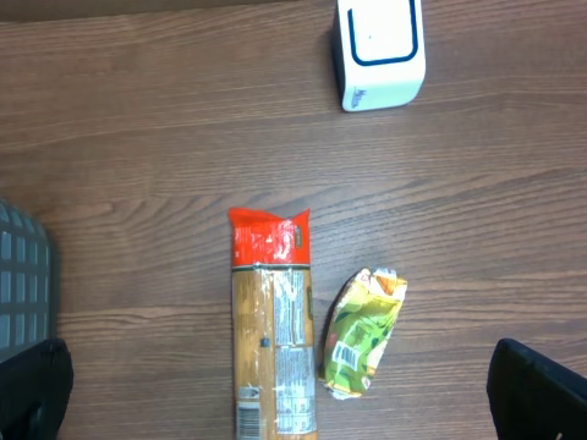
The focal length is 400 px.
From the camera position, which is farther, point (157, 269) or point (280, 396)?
point (157, 269)

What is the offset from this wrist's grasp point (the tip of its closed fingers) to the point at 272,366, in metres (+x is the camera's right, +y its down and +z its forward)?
(-0.016, 0.112, 0.302)

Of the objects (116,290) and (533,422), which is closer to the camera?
(533,422)

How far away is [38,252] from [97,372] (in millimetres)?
144

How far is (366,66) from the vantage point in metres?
0.43

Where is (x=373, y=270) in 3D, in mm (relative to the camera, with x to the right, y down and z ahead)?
(85, 54, 428)

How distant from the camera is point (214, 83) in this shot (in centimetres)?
49.3

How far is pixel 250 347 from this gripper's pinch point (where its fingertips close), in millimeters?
325

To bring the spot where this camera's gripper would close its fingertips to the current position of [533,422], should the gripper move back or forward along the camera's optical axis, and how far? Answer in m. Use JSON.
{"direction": "back", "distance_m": 0.020}

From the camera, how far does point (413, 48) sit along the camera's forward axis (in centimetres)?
43.5

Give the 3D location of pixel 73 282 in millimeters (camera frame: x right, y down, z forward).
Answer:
(-250, 72, 438)

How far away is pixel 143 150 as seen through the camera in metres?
0.47

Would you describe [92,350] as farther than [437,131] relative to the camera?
No

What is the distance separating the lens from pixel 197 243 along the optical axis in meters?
0.45

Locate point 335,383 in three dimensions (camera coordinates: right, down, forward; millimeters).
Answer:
(39, 154, 377)

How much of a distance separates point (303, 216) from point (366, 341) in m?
0.15

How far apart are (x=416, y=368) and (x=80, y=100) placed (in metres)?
0.51

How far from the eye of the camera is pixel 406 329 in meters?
0.44

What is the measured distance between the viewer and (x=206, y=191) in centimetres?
46.5

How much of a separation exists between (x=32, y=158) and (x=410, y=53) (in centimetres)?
45.8

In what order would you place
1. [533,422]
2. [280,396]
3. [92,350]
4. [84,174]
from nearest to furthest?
[533,422] → [280,396] → [92,350] → [84,174]

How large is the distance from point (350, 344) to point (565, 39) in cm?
47.4

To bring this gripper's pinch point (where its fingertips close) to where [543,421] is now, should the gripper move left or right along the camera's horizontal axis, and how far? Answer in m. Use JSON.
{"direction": "right", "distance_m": 0.050}

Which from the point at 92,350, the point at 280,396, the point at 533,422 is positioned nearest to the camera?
the point at 533,422

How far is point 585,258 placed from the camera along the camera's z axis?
46.5 centimetres

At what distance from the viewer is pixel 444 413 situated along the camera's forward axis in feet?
1.40

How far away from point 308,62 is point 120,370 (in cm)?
42.6
